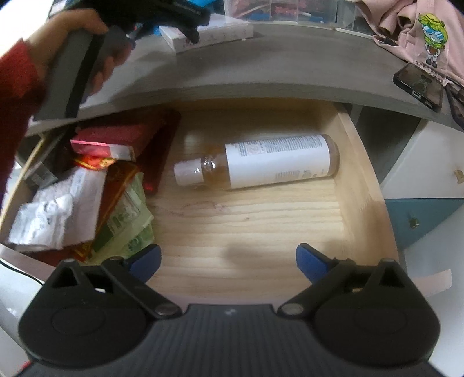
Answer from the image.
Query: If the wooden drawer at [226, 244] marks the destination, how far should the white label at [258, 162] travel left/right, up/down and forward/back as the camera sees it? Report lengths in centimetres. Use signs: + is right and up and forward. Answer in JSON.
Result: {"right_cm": -3, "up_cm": -8, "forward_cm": 0}
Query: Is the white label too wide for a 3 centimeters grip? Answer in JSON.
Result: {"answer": true}
